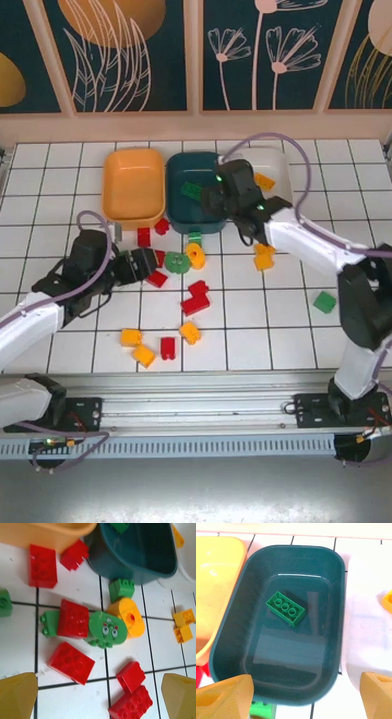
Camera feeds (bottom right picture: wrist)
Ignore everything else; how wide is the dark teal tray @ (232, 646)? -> 16.5 centimetres.
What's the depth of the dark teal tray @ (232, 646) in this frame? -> 24.4 centimetres.
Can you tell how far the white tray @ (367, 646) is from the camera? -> 25.5 centimetres.
